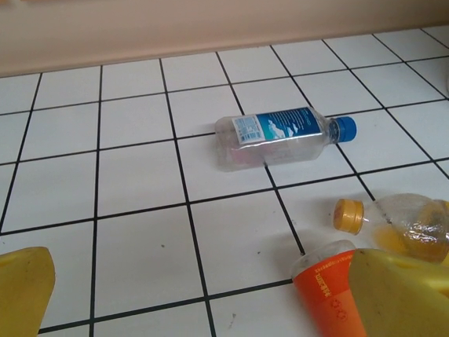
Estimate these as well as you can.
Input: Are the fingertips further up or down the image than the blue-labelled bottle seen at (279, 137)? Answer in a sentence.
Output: The fingertips are further down in the image.
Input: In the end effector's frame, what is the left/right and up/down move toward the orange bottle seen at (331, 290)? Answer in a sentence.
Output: You'd go 9.5 centimeters to the right and 11.5 centimeters down.
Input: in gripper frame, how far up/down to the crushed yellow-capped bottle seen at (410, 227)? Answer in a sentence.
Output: The up/down offset of the crushed yellow-capped bottle seen at (410, 227) from the tool axis, in the gripper frame, is 10.2 centimeters down.
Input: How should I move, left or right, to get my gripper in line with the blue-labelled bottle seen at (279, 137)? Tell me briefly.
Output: Right for the blue-labelled bottle seen at (279, 137).
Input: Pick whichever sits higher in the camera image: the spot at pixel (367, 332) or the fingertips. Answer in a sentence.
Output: The fingertips are higher in the camera image.
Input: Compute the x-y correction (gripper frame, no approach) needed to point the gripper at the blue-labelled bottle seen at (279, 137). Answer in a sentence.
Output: To line the gripper up with the blue-labelled bottle seen at (279, 137) in its own frame, it should move 8.7 centimeters to the right and 6.4 centimeters down.
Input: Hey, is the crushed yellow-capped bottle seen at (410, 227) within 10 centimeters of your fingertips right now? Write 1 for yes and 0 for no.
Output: 0
